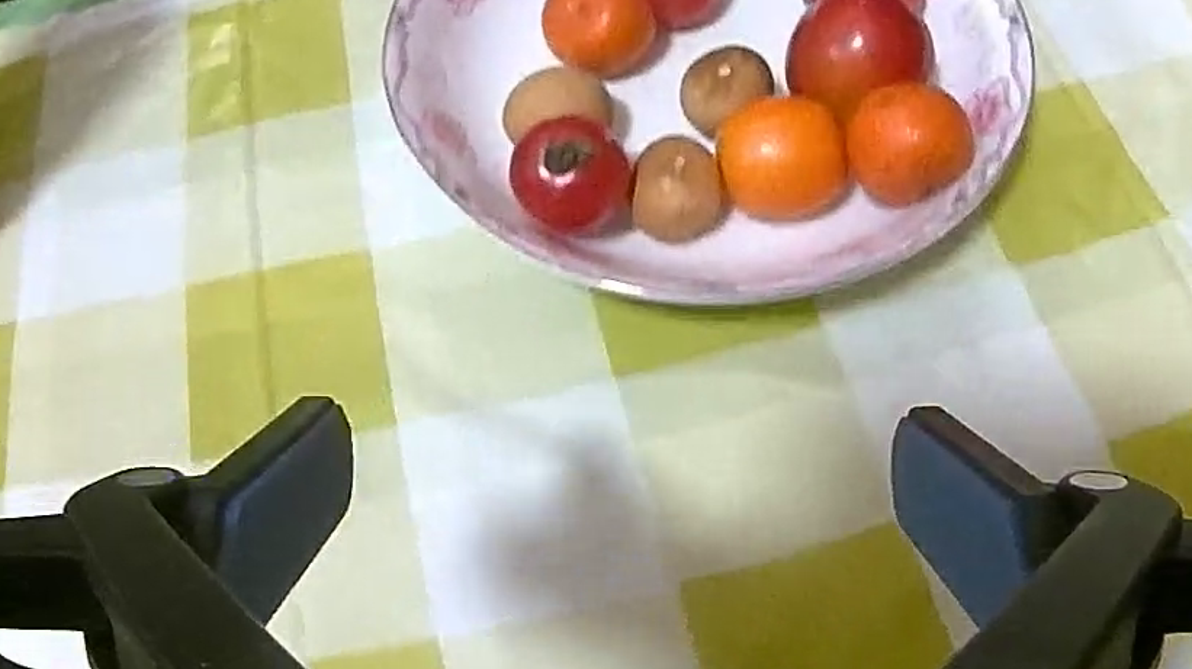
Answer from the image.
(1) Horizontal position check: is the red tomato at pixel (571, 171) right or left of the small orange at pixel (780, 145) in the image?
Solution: left
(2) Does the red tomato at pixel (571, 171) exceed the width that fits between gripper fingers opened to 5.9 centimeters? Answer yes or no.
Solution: No
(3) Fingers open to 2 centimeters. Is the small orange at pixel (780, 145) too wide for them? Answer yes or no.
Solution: Yes
